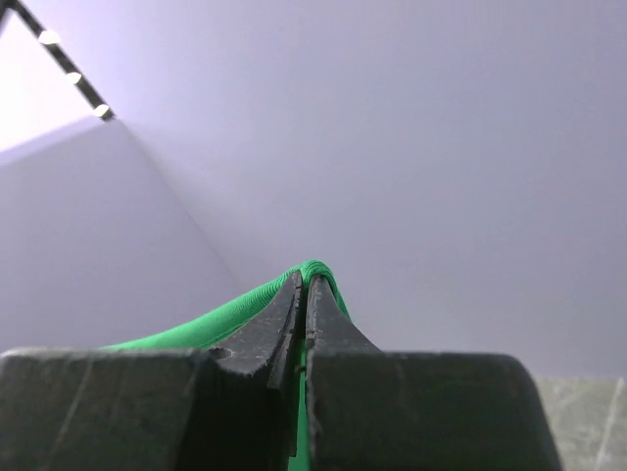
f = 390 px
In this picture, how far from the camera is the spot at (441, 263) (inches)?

29.0 inches

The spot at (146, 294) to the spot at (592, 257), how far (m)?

0.904 meters

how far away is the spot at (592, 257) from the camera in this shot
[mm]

596 millimeters

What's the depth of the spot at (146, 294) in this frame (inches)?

36.0 inches

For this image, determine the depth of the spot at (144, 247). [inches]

36.7 inches

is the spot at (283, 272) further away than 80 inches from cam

No

